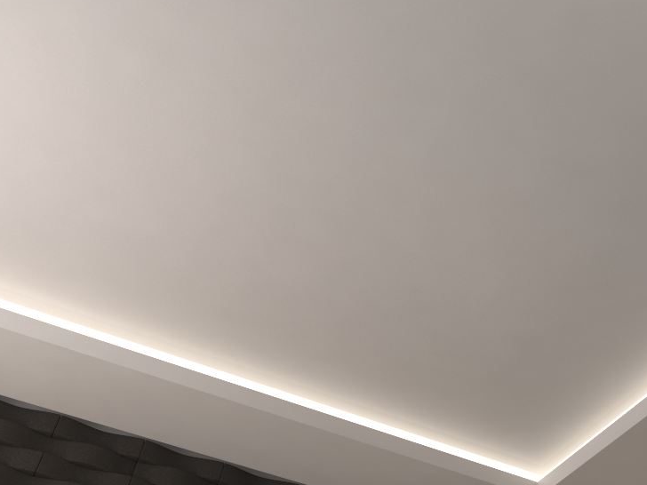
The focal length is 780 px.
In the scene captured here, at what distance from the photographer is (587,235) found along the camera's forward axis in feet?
9.23

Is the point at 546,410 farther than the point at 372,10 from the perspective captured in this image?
Yes

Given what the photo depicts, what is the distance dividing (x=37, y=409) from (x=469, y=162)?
2509 millimetres

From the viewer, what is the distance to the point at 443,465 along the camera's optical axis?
12.4 ft

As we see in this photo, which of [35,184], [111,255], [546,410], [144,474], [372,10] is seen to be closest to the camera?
[372,10]

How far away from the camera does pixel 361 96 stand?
2554mm

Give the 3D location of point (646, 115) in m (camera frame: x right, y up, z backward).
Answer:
(1.03, 0.41, -2.41)

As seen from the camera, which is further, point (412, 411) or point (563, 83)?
point (412, 411)

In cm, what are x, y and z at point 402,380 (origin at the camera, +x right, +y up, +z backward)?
(37, -65, -362)

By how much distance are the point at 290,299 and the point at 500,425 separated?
1.29 meters

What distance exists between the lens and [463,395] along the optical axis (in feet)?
11.9

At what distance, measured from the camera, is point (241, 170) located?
2.86 meters

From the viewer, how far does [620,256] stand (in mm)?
2856

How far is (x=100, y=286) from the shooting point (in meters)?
3.45

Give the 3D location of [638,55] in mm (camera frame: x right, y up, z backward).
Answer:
(948, 567, -2275)

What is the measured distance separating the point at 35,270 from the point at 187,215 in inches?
31.7

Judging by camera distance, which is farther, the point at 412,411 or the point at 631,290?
the point at 412,411

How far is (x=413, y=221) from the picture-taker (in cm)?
290

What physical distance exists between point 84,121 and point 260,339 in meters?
1.24

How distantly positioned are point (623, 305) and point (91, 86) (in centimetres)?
213

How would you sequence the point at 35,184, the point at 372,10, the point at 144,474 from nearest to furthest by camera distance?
the point at 372,10 < the point at 35,184 < the point at 144,474

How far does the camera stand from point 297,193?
9.50 ft

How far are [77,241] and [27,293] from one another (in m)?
0.47
